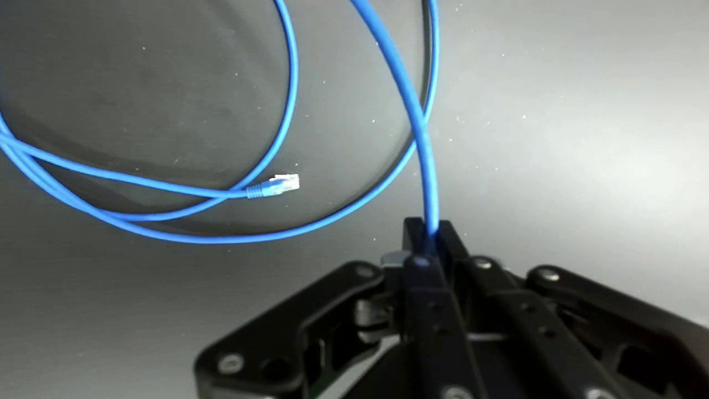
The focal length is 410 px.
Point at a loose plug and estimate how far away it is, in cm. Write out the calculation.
Pixel: (275, 185)
Edges: (245, 193), (299, 179)
Size in the image = sqrt((299 - 245)^2 + (193 - 179)^2) = 56 px
Physical size ≈ 4.4 cm
Distance from the camera = focal length * physical size / size in the image = 410 * 4.4 / 56 = 32.2 cm
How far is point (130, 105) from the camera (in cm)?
29.9
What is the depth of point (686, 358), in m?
0.090
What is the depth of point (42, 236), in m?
0.310
